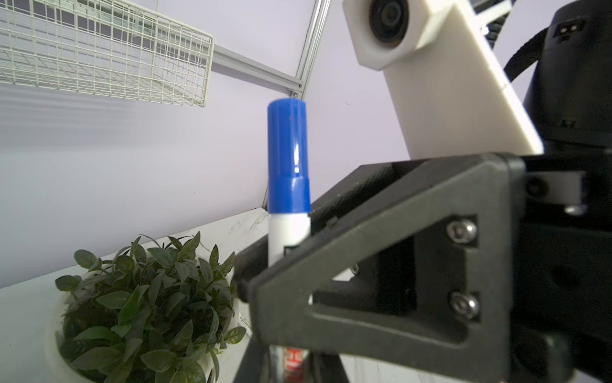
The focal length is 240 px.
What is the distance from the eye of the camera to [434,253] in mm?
82

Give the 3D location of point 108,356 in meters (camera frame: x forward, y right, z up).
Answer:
(0.162, -0.138, -0.107)

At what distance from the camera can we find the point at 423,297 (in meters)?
0.086

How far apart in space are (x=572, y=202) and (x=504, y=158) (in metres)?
0.021

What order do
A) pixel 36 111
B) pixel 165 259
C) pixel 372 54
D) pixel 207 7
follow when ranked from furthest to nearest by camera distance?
1. pixel 207 7
2. pixel 36 111
3. pixel 165 259
4. pixel 372 54

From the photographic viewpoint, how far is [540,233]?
7.5 centimetres

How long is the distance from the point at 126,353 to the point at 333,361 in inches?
7.15

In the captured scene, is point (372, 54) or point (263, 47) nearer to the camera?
point (372, 54)

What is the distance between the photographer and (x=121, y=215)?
45.3 centimetres

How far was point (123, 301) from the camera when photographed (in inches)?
7.21

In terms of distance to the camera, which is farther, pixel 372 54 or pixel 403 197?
pixel 372 54

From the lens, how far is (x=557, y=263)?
0.073 meters

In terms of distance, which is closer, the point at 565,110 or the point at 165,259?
the point at 565,110

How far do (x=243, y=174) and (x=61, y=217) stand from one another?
1.316ft

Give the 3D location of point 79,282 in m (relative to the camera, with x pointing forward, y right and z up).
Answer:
(0.194, -0.190, -0.071)

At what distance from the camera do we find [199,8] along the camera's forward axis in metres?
0.422

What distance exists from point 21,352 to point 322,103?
2.379 feet

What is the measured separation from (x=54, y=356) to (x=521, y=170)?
11.90 inches

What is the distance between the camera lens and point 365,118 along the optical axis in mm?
655

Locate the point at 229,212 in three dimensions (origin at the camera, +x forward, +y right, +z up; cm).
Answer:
(71.4, -23.0, -5.7)

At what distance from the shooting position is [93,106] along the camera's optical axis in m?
0.356

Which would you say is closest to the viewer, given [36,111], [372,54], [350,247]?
[350,247]

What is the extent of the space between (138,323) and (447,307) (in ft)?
0.688
